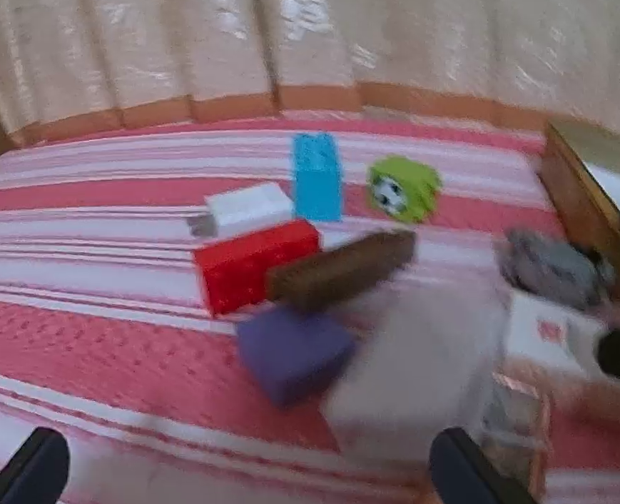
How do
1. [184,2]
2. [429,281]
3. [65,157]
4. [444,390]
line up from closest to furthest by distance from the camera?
1. [444,390]
2. [429,281]
3. [184,2]
4. [65,157]

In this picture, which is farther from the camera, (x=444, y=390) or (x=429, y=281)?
(x=429, y=281)

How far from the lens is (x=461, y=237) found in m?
0.274

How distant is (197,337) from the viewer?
7.86 inches

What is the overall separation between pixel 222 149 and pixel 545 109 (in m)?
0.371

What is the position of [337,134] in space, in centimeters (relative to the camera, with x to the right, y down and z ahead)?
(3.0, -11.9, 43.1)

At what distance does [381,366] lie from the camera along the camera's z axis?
0.499 ft

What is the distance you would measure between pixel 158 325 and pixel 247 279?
51 millimetres

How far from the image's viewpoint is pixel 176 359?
18.8 centimetres

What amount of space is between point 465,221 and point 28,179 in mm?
418

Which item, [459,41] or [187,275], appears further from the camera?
[459,41]

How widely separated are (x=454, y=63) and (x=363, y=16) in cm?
10.8

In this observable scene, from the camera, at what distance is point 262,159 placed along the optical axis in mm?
381

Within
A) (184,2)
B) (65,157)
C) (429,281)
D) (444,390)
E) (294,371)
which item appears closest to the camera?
(444,390)

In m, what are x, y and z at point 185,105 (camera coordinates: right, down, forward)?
(-0.138, -0.174, 0.473)

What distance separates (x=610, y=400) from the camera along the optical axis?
145mm

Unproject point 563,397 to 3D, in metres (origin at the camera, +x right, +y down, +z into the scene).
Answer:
(0.109, 0.056, 0.154)

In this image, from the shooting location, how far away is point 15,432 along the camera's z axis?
0.479 ft

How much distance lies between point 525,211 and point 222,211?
0.735 feet

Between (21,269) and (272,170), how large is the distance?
211 mm

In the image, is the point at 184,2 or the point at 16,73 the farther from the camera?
the point at 16,73

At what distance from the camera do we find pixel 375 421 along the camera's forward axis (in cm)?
13.4

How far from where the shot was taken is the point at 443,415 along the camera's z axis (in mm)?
130
